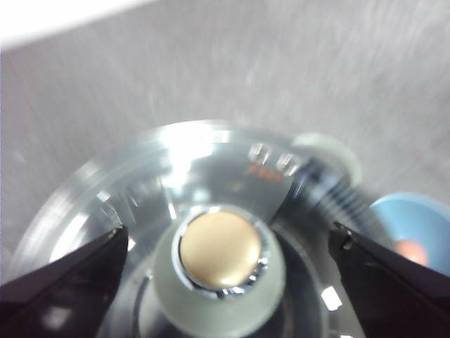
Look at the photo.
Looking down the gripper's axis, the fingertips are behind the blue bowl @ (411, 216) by 19.6 cm.
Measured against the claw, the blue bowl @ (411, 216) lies right.
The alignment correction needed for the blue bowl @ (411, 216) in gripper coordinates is 19.8 cm to the right and 9.9 cm down.
